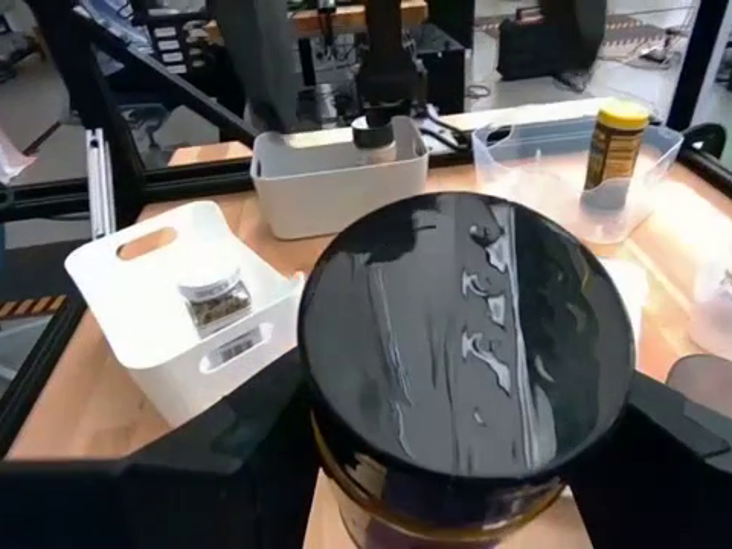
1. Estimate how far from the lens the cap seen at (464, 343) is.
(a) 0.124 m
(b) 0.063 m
(b)
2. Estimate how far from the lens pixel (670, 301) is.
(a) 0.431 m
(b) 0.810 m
(a)
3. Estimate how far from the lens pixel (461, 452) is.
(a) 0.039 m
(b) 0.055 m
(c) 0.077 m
(b)
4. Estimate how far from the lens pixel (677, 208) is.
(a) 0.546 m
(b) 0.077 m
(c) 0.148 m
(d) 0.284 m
(a)
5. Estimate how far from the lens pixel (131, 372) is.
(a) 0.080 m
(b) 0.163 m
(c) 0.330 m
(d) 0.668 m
(c)
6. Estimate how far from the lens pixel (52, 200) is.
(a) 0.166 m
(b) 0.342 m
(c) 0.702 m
(c)
